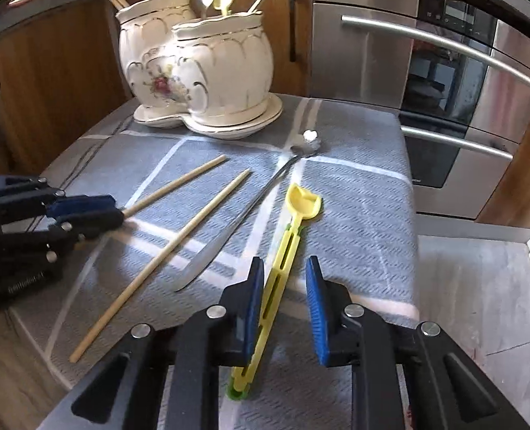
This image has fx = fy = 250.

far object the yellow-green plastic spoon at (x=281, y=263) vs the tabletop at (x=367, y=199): the tabletop
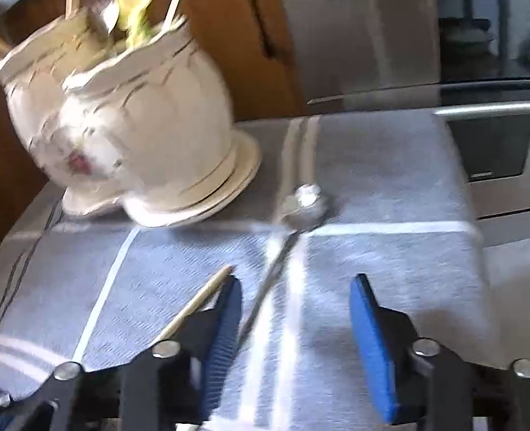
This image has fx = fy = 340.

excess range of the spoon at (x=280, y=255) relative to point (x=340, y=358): 5.1 centimetres
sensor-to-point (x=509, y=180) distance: 52.8 centimetres
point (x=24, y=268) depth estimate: 24.6 centimetres
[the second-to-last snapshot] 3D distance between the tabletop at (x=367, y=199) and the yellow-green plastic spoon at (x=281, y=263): 8.1 centimetres
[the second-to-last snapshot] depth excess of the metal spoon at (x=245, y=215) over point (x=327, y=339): 10.1 centimetres
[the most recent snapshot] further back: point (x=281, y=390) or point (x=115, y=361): point (x=115, y=361)
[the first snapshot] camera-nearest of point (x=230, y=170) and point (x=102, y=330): point (x=102, y=330)
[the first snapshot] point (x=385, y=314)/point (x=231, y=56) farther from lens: point (x=231, y=56)
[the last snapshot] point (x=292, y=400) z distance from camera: 12.5 centimetres
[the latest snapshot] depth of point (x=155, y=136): 16.3 centimetres
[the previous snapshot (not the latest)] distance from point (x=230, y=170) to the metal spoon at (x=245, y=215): 5.3 centimetres
